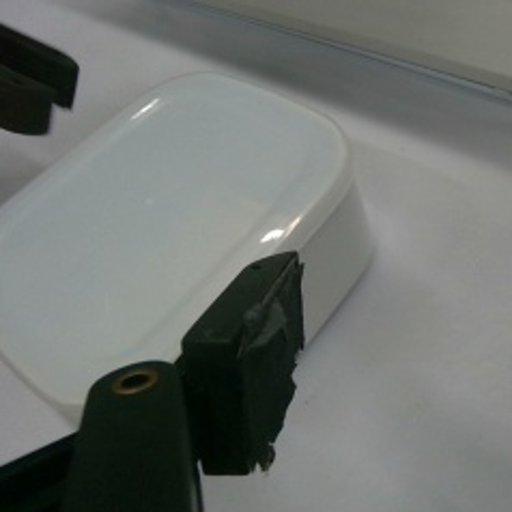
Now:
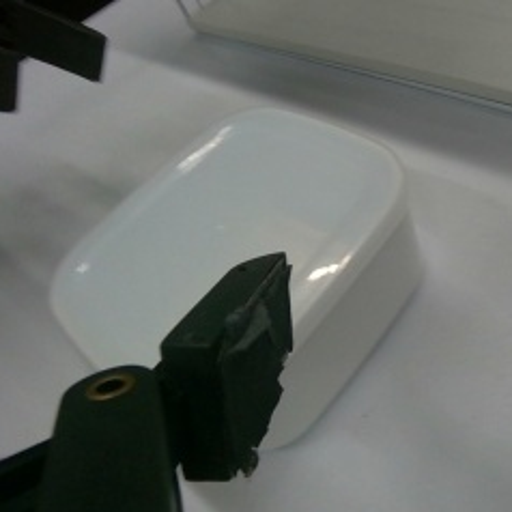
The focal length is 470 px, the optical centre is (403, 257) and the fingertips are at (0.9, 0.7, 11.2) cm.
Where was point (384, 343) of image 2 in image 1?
[332, 324]
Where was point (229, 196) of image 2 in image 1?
[160, 168]
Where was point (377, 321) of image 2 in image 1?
[325, 301]
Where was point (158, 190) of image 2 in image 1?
[82, 160]
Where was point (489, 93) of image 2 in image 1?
[450, 68]
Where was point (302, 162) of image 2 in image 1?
[241, 131]
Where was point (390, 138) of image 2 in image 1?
[334, 109]
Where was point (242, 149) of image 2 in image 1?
[177, 117]
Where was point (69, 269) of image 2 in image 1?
out of view
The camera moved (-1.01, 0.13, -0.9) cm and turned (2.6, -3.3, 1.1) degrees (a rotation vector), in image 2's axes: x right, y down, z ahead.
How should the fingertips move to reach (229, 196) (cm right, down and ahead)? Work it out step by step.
Match in image 1: (160, 168)
Lens distortion: small
Without the rotation = (160, 168) rotated by (-2.6, 3.3, -1.1) degrees = (194, 196)
Parallax in x = 194 - 229 = -35 px
Pixels from centre = 194 - 403 = -209 px
Depth = (focal length * move right - pixels from centre * move ahead) / parallax = (470 * (-1.01) - (-209) * (-0.9)) / (-35) = (-474.7 - 188.1) / (-35) = -662.8 / (-35) = 18.9 cm
Right of the camera = (x - centre x) * depth / focal length = (229 - 403) * 18.9 / 470 = -7.0 cm
Down from the camera = (y - centre y) * depth / focal length = (196 - 257) * 18.9 / 470 = -2.5 cm
Offset = (right, down, depth) - fingertips = (-7.0, -2.5, 18.9) - (0.9, 0.7, 11.2) = (-7.9, -3.2, 7.7) cm
Between the fingers? no
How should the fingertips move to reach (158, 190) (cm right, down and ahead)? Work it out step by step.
Match in image 1: (82, 160)
Lens distortion: small
Without the rotation = (82, 160) rotated by (-2.6, 3.3, -1.1) degrees = (121, 191)
Parallax in x = 121 - 158 = -37 px
Pixels from centre = 121 - 403 = -282 px
Depth = (focal length * move right - pixels from centre * move ahead) / parallax = (470 * (-1.01) - (-282) * (-0.9)) / (-37) = (-474.7 - 253.8) / (-37) = -728.5 / (-37) = 19.7 cm
Right of the camera = (x - centre x) * depth / focal length = (158 - 403) * 19.7 / 470 = -10.3 cm
Down from the camera = (y - centre y) * depth / focal length = (190 - 257) * 19.7 / 470 = -2.8 cm
Offset = (right, down, depth) - fingertips = (-10.3, -2.8, 19.7) - (0.9, 0.7, 11.2) = (-11.2, -3.5, 8.5) cm
Between the fingers? no
